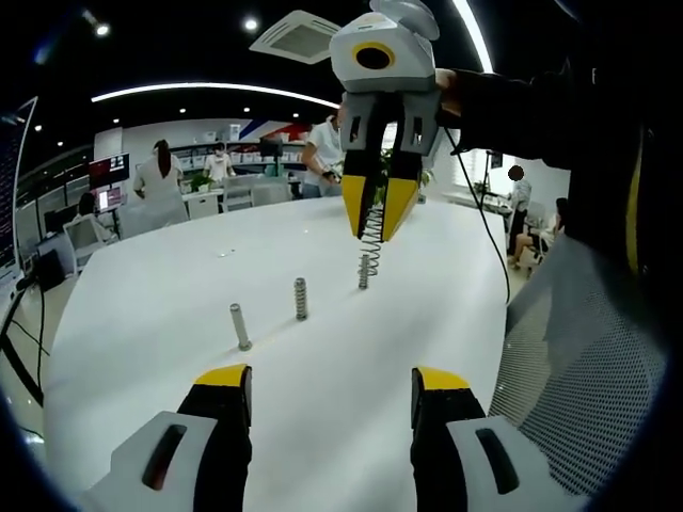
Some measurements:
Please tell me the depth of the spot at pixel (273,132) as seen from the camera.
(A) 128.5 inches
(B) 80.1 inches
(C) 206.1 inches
(C)
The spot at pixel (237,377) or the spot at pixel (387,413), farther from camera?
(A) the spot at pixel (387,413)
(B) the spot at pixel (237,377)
(A)
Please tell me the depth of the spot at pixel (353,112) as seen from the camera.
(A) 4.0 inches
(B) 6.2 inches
(B)
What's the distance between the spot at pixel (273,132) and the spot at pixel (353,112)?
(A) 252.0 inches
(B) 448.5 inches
(A)
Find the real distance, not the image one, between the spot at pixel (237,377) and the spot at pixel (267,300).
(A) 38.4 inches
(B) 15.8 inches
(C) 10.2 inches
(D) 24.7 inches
(C)
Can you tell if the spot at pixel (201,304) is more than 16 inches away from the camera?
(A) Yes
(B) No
(B)
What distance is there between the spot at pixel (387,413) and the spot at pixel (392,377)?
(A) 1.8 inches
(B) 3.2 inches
(A)
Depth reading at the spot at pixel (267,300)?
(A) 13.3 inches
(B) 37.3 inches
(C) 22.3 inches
(A)
